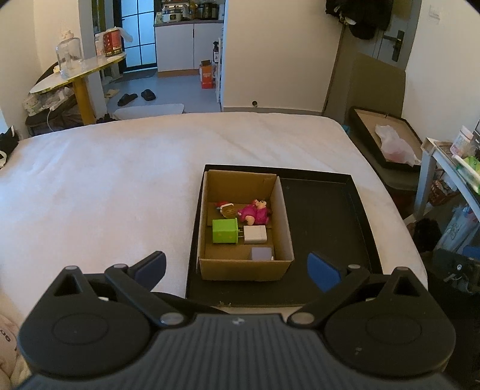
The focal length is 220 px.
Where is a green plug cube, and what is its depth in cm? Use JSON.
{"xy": [225, 229], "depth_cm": 41.3}
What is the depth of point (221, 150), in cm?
67.3
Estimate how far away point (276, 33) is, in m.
1.292
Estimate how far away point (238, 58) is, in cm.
142.8
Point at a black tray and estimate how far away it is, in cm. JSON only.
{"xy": [329, 224], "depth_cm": 50.6}
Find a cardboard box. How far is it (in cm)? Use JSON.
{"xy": [219, 262], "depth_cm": 32.5}
